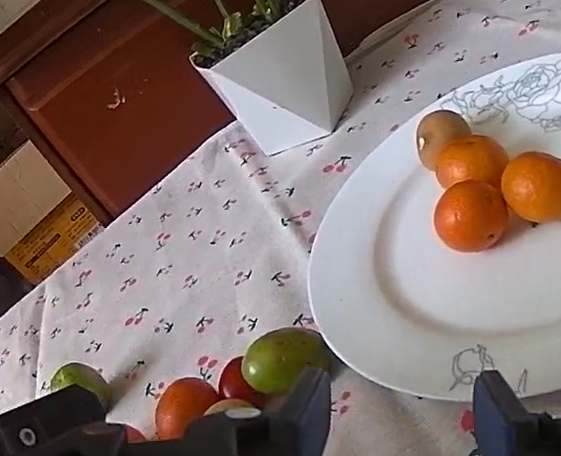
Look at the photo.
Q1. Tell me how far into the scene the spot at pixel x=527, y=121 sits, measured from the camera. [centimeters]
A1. 29.8 centimeters

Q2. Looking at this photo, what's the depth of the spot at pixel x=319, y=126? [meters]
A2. 0.422 meters

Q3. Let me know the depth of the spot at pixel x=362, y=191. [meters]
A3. 0.320 meters

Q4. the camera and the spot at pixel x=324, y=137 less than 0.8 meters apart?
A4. yes

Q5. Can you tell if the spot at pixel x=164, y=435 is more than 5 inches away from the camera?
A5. yes

